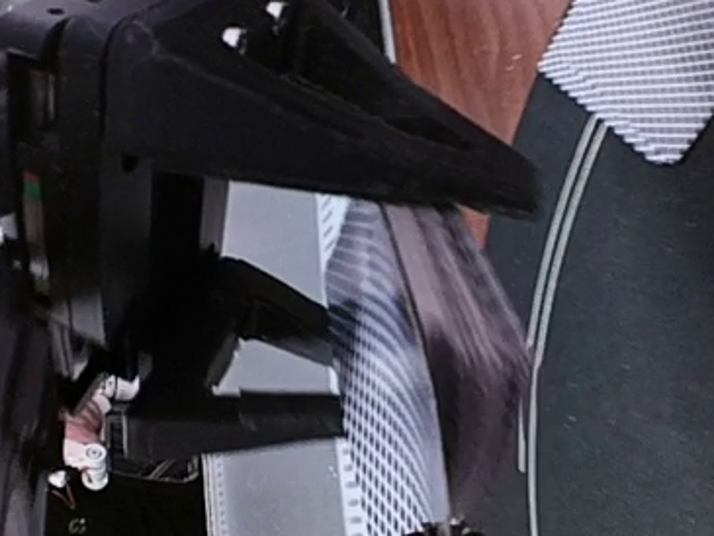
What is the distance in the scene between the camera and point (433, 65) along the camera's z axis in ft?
1.182

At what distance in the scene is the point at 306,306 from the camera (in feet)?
0.614

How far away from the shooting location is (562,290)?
0.246 m

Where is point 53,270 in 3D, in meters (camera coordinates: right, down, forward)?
(-0.061, 0.002, 0.125)

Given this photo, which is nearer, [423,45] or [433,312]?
[433,312]

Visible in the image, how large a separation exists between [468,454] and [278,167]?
5.5 cm

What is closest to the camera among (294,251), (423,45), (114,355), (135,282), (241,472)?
(135,282)

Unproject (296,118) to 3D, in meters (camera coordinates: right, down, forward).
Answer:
(-0.010, -0.024, 0.104)

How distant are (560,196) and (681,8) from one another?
8.8 centimetres

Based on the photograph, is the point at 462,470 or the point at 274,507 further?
the point at 274,507

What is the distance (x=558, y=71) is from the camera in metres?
0.254

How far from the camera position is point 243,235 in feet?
1.882

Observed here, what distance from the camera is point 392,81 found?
0.134 meters

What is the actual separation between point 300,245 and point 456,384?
1.276ft

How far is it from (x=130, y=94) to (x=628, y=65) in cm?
18.4

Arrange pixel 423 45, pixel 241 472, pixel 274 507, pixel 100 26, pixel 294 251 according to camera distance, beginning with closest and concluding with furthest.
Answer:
pixel 100 26
pixel 423 45
pixel 294 251
pixel 274 507
pixel 241 472

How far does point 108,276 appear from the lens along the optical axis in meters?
0.126

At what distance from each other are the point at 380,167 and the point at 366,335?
0.033 meters

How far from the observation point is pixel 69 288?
12.7cm

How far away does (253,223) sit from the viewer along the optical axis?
560 millimetres

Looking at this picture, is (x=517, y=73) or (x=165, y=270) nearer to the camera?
(x=165, y=270)

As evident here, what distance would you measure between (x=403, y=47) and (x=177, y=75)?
1.056 feet

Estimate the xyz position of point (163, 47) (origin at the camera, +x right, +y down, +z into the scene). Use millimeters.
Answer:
(-30, -33, 94)
